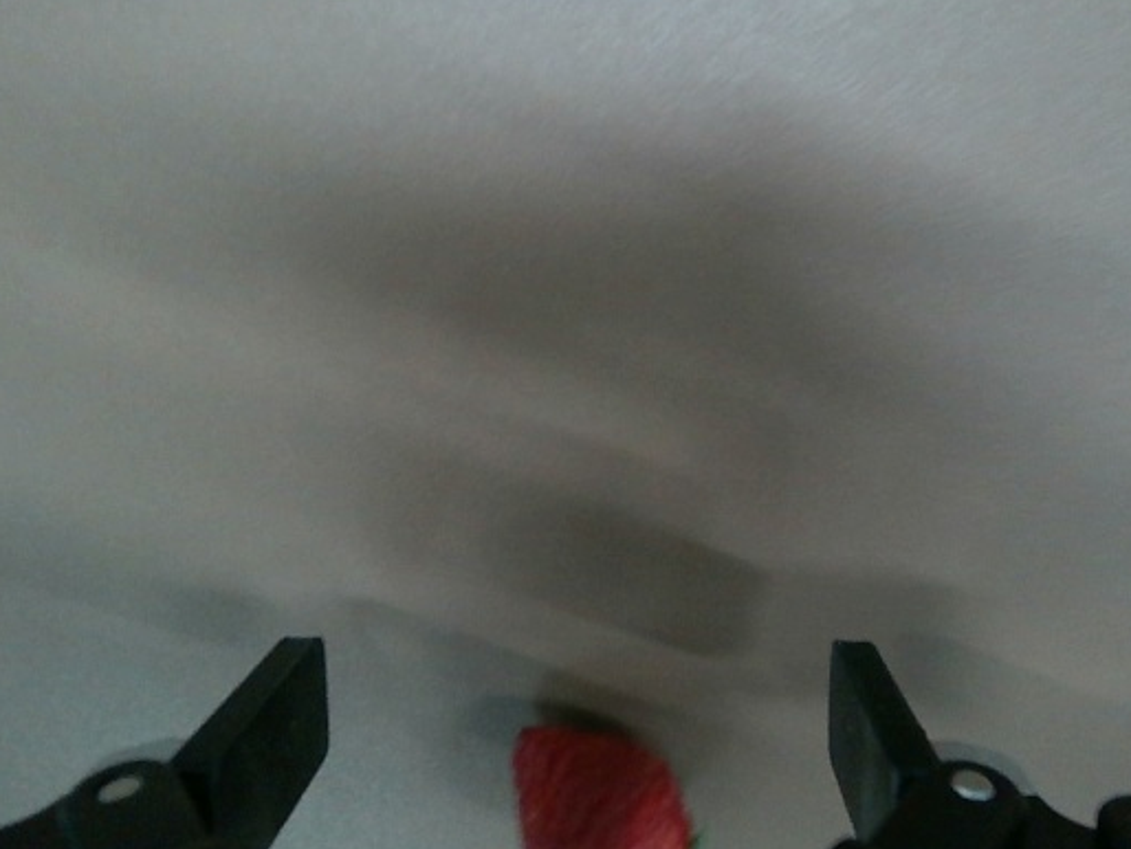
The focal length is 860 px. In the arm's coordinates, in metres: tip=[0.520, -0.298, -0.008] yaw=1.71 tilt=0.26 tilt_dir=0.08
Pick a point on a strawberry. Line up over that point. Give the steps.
Strawberry: at (595, 795)
Where the gripper would land: (580, 659)
Gap right in the image ≈ 0.003 m
Gap up in the image ≈ -0.019 m
Image right, in the arm's axes = (cos(yaw), sin(yaw)) = (cos(1.71), sin(1.71)) = (-0.139, 0.990)
Image up, in the arm's axes = (-sin(yaw), cos(yaw)) = (-0.990, -0.139)
Move = gap right · image right + gap up · image up = 0.003 · (-0.139, 0.990) + (-0.019) · (-0.990, -0.139) = (0.018, 0.006) m
Target = tip + move = (0.520, -0.298) + (0.018, 0.006) = (0.538, -0.292) m
Distance to move = √(0.018² + 0.006²) = 0.019 m
Lined up already (within 0.02 m)? 0.019 < 0.02, so yes
